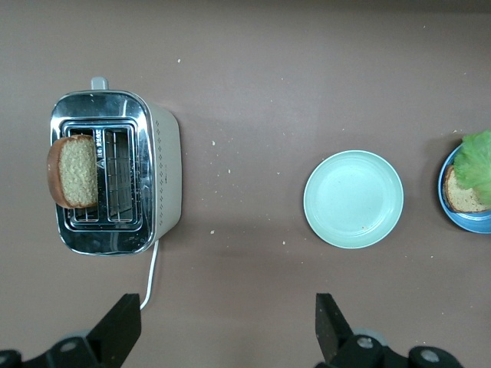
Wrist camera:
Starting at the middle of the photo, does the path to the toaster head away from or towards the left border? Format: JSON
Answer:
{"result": "towards"}
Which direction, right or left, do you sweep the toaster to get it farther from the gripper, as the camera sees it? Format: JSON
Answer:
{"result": "left"}
